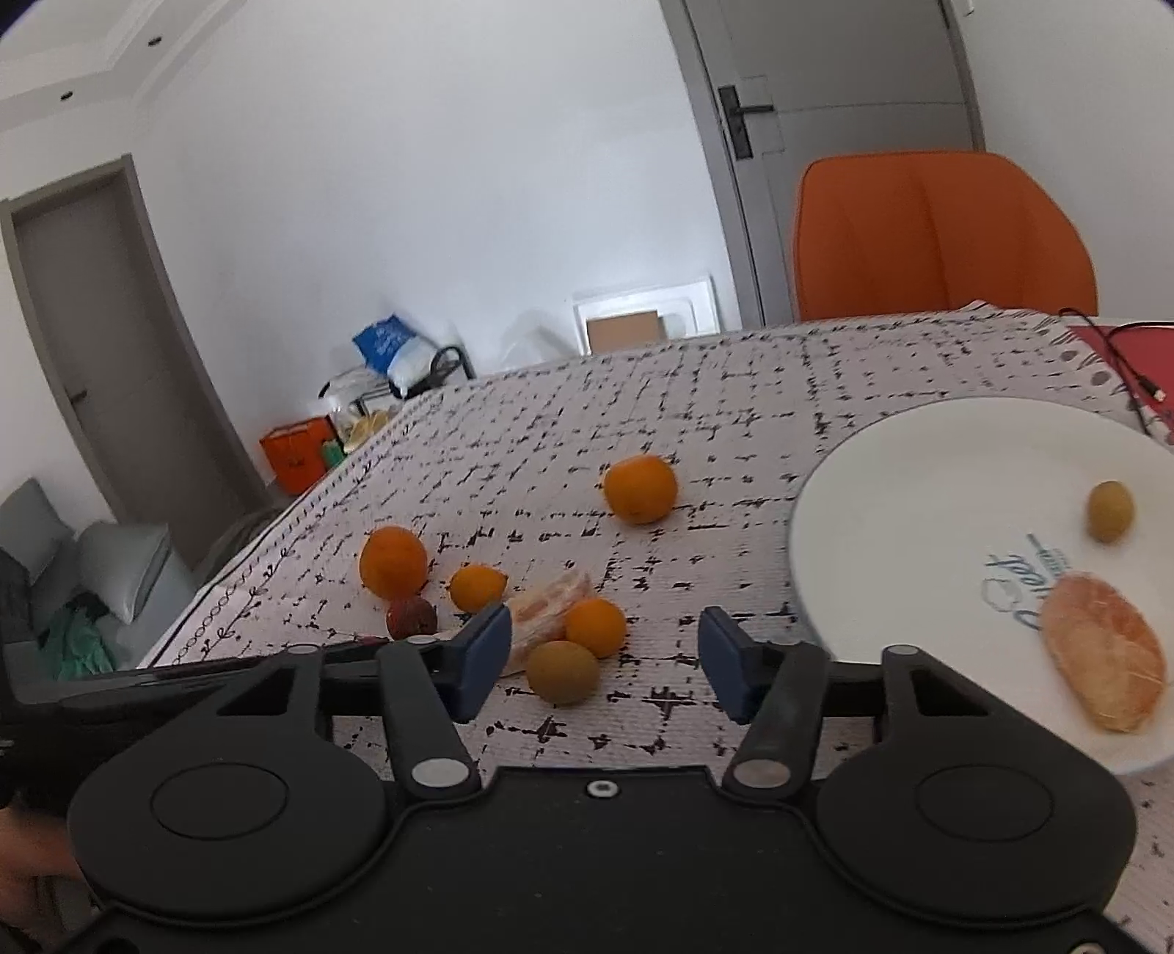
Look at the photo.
What is the depth value of the white plate located at 935,528? Report lengths in inches. Roughly is fine. Tell me briefly.
That's 8 inches.
I'm wondering whether the small orange located at 637,485 is less wide than 3 inches. Answer yes or no.
yes
From this vantage point, how far off is the brown fruit located at 560,671? Report lengths in inches. Roughly is fine. Tell me briefly.
8 inches from the camera.
